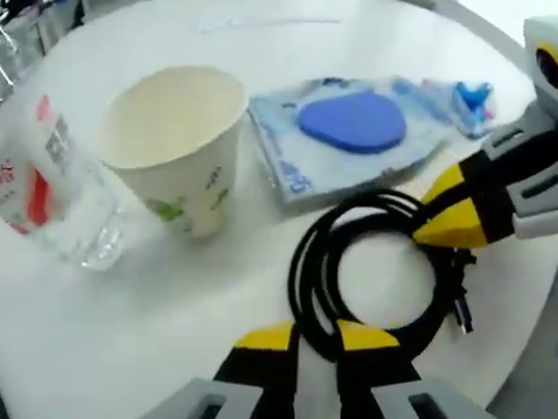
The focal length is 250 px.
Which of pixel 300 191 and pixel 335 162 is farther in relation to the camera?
pixel 335 162

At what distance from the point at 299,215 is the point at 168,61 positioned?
279 millimetres

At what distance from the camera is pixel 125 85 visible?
0.23 metres

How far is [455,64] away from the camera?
38.3 cm

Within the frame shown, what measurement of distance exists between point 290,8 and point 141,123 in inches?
20.76

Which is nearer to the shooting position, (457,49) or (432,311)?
(432,311)

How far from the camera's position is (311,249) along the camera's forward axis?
5.54 inches

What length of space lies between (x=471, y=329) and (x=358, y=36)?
1.520 ft

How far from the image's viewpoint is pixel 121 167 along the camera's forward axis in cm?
7.5

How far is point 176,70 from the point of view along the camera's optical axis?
0.11 meters

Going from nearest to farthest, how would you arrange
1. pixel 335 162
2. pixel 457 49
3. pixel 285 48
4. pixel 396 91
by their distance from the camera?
pixel 335 162 < pixel 396 91 < pixel 285 48 < pixel 457 49

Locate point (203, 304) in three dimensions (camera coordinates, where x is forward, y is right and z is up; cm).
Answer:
(12.9, -4.4, -5.2)

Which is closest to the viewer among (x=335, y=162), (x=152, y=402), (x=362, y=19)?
(x=152, y=402)

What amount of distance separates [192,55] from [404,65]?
1.040 feet

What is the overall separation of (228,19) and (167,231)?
0.43 metres

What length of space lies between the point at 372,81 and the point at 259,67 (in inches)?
5.19

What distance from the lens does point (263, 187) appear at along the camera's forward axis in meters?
0.17

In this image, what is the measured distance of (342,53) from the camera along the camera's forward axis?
0.30 m

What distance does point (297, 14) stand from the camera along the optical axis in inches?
15.56

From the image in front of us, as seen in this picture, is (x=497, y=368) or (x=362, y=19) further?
(x=362, y=19)

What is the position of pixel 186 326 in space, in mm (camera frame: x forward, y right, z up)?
(121, -54, -64)

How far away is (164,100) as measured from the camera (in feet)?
0.33

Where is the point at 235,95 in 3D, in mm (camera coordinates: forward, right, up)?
(100, -20, 50)
